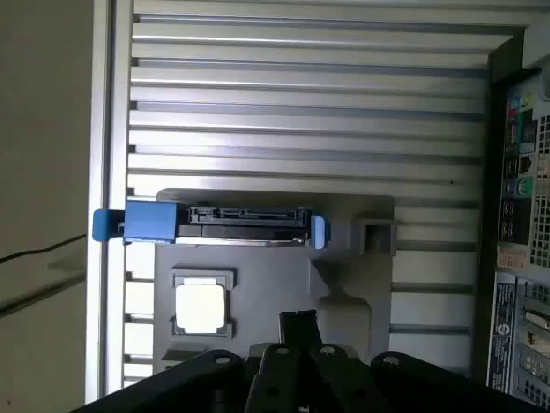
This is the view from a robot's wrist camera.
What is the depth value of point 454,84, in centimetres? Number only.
34.0
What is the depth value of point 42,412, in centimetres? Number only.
116.4
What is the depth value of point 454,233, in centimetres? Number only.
34.1
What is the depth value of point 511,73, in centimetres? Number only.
29.0
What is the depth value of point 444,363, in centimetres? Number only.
34.1
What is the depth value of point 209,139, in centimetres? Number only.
34.1
